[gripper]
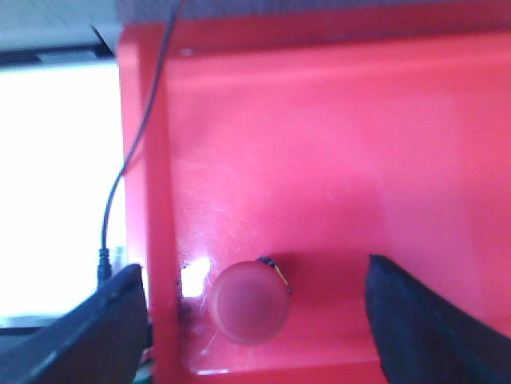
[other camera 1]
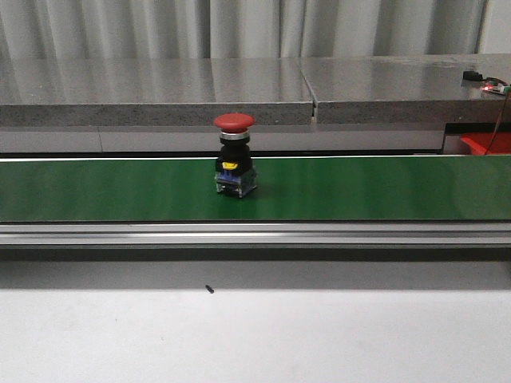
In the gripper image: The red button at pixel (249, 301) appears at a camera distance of 183 millimeters.
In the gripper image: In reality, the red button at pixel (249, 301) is 38 millimeters wide.
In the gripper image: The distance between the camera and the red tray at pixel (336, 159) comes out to 271 millimeters.
